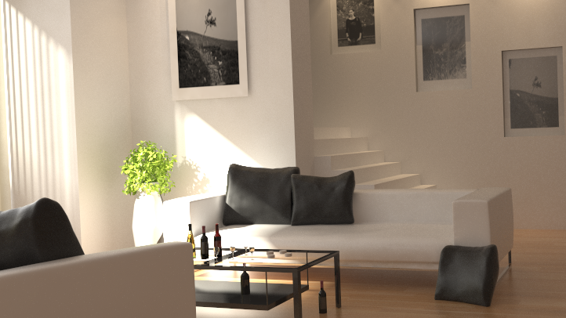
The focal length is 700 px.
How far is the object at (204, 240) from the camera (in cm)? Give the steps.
Endpoints: (204, 225), (204, 259)
Actual size ~ 24.5 cm
Size in the image = 259 - 225 = 34 px
Depth = focal length * actual size / size in the image = 700 * 24.5 / 34 = 504.4 cm
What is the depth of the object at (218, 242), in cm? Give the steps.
Endpoints: (216, 223), (218, 260)
Actual size ~ 27.5 cm
Size in the image = sqrt((218 - 216)**2 + (260 - 223)**2) = 37 px
Depth = focal length * actual size / size in the image = 700 * 27.5 / 37 = 520.3 cm
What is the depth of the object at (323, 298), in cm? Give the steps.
Endpoints: (321, 280), (322, 313)
Actual size ~ 24.1 cm
Size in the image = sqrt((322 - 321)**2 + (313 - 280)**2) = 33 px
Depth = focal length * actual size / size in the image = 700 * 24.1 / 33 = 511.2 cm
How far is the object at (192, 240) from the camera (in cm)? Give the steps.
Endpoints: (188, 224), (194, 258)
Actual size ~ 25.2 cm
Size in the image = sqrt((194 - 188)**2 + (258 - 224)**2) = 35 px
Depth = focal length * actual size / size in the image = 700 * 25.2 / 35 = 504.0 cm
